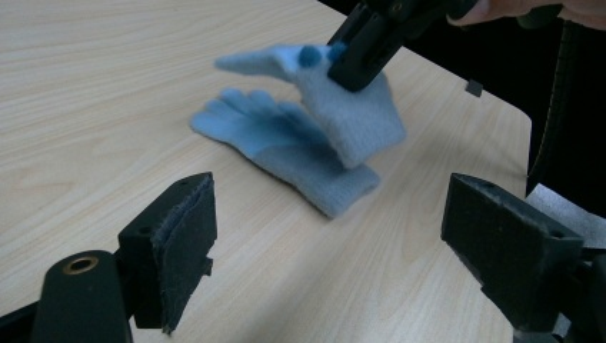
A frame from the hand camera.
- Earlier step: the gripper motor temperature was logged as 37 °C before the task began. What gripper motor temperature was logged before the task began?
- The logged gripper motor temperature was 37 °C.
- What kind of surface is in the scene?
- It is a light-coloured table top with a wood grain pattern.
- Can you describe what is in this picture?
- A pair of light blue and grey gloves is seen from an open gripper's camera, with one glove lying flat and the other held above it by a second black gripper.
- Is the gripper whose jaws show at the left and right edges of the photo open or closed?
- The gripper is open, with nothing between its jaws.
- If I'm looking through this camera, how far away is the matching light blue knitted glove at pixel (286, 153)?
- 8.0 inches
